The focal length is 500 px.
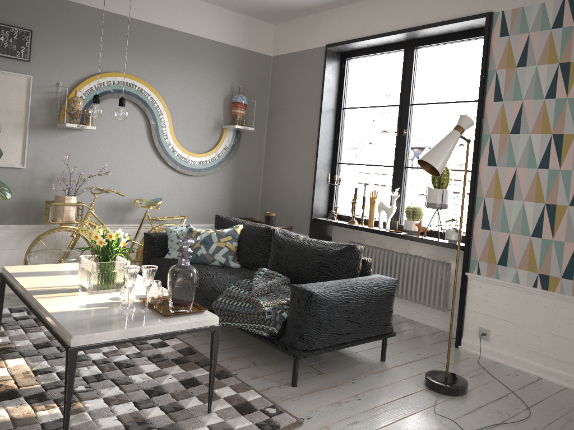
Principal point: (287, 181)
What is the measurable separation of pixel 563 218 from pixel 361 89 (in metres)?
44.0

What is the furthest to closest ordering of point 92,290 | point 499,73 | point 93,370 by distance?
point 499,73
point 93,370
point 92,290

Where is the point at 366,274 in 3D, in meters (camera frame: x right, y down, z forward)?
(0.58, 0.67, 3.58)

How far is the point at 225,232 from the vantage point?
427 cm

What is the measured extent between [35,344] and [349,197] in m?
44.1

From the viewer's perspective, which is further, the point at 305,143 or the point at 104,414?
the point at 305,143

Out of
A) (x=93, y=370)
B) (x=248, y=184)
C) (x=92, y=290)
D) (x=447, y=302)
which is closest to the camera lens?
(x=92, y=290)

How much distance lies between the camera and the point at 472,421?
2675mm

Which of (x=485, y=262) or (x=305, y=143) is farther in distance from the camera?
(x=305, y=143)

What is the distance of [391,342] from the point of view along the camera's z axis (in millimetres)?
3852

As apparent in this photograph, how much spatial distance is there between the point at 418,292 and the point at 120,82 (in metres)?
3.41

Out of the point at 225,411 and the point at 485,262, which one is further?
the point at 485,262

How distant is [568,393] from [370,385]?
129cm

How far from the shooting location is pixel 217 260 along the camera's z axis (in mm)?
4162

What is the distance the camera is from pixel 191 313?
2.47 m

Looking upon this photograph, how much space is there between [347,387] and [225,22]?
160 inches

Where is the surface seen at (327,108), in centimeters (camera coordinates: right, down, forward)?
(43, -77, 525)

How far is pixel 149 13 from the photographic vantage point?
4941 mm

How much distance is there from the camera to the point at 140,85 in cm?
490

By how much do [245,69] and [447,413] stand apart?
417 centimetres

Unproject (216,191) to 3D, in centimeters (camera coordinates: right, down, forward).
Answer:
(-80, 12, 559)

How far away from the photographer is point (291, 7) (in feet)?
17.3

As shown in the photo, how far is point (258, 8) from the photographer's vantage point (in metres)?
5.38
